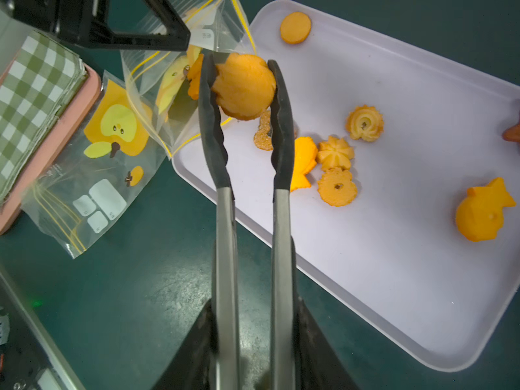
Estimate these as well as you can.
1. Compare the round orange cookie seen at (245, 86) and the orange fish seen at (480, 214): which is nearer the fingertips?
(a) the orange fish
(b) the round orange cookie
(b) the round orange cookie
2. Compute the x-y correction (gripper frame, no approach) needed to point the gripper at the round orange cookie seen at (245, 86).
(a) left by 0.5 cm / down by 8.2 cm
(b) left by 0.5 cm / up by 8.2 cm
(b) left by 0.5 cm / up by 8.2 cm
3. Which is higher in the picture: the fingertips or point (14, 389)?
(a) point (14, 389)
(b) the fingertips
(b) the fingertips
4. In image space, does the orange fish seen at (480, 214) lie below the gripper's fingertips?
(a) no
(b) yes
(a) no
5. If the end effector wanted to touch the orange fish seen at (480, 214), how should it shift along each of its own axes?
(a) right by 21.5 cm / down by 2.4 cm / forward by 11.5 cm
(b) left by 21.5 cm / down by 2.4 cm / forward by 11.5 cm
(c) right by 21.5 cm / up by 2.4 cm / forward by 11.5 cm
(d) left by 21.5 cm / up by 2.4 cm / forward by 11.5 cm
(a) right by 21.5 cm / down by 2.4 cm / forward by 11.5 cm
